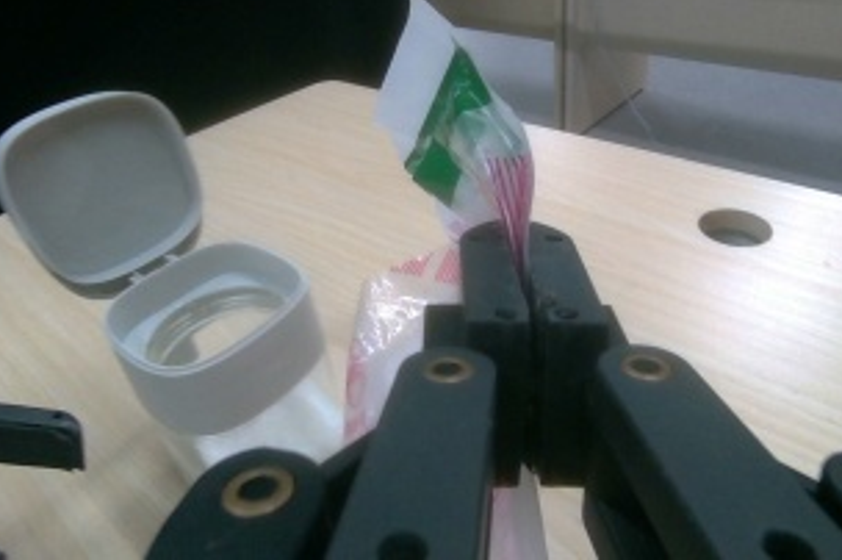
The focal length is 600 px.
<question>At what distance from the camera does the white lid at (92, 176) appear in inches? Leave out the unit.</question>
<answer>9.8</answer>
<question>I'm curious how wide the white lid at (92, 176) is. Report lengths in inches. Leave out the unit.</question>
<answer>3.0</answer>
